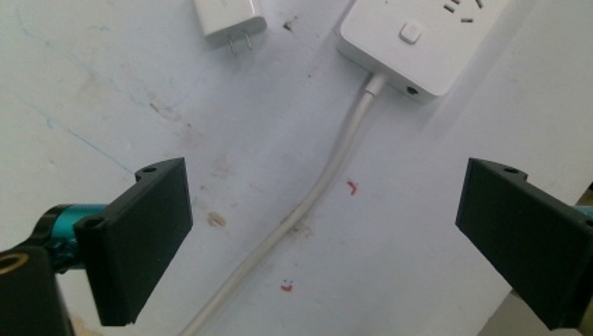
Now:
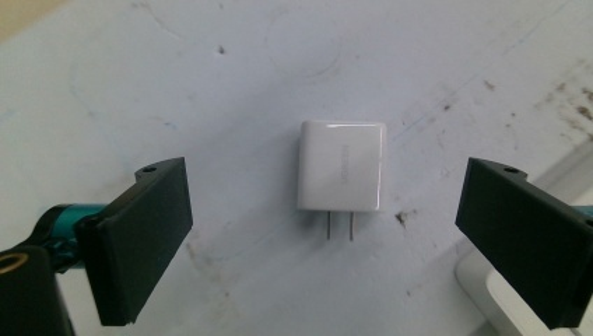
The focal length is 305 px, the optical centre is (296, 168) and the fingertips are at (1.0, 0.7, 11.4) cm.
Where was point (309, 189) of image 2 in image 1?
[203, 15]
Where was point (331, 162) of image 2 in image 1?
out of view
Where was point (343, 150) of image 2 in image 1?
out of view
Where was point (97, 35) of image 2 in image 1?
out of view
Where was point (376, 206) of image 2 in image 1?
[253, 12]
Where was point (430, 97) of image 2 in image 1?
out of view
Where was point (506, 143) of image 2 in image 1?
out of view
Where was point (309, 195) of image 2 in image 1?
[205, 19]
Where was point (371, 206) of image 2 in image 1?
[250, 15]
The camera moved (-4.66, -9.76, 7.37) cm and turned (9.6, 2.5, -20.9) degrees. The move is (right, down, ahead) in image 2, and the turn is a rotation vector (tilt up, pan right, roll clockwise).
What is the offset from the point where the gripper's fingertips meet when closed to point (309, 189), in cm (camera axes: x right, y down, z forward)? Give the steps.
Same point in image 1: (203, 15)
Lens distortion: small
Corrected for the turn = (203, 15) rotated by (-9.6, -2.5, 20.9) degrees = (244, 49)
Disparity in y = 49 − 189 = -140 px
Pixels from centre = 49 − 168 = -119 px
Depth = (focal length × move down − pixels from centre × move ahead) ÷ disparity = (305 × (-9.76) − (-119) × 7.37) ÷ (-140) = (-2976.8 − (-877.03)) ÷ (-140) = -2099.77 ÷ (-140) = 15.0 cm
Right of the camera = (x − centre x) × depth ÷ focal length = (309 − 296) × 15.0 ÷ 305 = 0.6 cm
Down from the camera = (y − centre y) × depth ÷ focal length = (189 − 168) × 15.0 ÷ 305 = 1.0 cm
Offset = (right, down, depth) − fingertips = (0.6, 1.0, 15.0) − (1.0, 0.7, 11.4) = (-0.4, 0.3, 3.6) cm
Between the fingers? no
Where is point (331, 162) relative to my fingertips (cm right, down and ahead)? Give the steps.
Same point in image 1: out of view, so can't triangulate
Depth ≈ 15.9 cm
Right of the camera = (x − centre x) × depth ÷ focal length = (331 − 296) × 15.9 ÷ 305 = 1.8 cm
Down from the camera = (y − centre y) × depth ÷ focal length = (162 − 168) × 15.9 ÷ 305 = -0.3 cm
Offset = (right, down, depth) − fingertips = (1.8, -0.3, 15.9) − (1.0, 0.7, 11.4) = (0.8, -1.0, 4.5) cm
Between the fingers? no
